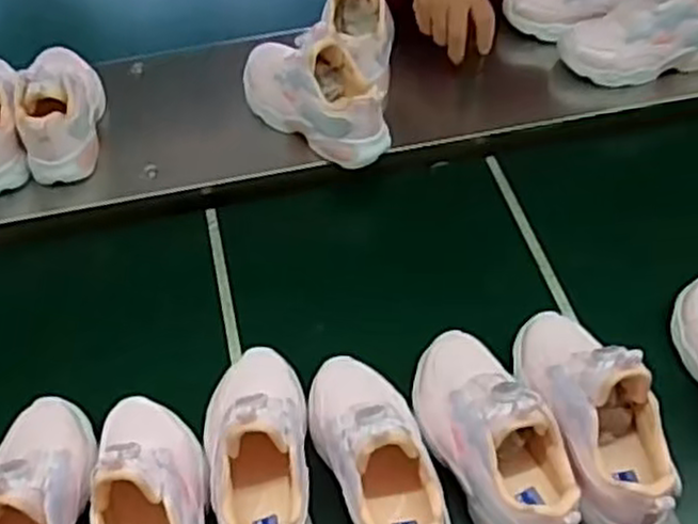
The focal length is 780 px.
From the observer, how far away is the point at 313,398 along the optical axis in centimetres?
67.2

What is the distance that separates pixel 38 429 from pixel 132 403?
0.253 ft

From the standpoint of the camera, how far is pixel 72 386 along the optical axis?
31.29 inches

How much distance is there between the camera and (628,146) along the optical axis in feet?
3.238

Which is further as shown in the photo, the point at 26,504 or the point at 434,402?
the point at 434,402

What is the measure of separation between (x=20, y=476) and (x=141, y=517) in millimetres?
101

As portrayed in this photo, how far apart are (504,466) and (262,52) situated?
51.9cm

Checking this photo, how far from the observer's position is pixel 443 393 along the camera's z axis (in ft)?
2.127

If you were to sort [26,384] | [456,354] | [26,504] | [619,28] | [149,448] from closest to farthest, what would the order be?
[26,504], [149,448], [456,354], [26,384], [619,28]

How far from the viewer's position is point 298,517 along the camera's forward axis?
1.844 feet

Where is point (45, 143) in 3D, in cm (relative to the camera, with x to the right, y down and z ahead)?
(-30.3, -11.8, 76.8)

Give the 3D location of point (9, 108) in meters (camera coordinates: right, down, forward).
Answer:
(-0.345, -0.156, 0.781)

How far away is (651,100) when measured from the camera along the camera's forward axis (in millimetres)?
949

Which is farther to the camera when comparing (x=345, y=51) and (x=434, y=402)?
(x=345, y=51)

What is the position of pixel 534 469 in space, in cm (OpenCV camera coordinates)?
(14.4, 16.2, 61.5)

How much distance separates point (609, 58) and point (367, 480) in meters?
0.572

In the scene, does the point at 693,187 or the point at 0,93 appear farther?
the point at 693,187

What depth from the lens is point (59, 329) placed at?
79.0cm

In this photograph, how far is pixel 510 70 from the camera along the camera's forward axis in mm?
985

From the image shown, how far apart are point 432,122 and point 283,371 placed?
43.5 centimetres

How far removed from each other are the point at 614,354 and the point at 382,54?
442 mm

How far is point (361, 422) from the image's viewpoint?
57.8cm

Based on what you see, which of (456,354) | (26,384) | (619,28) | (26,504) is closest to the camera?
(26,504)
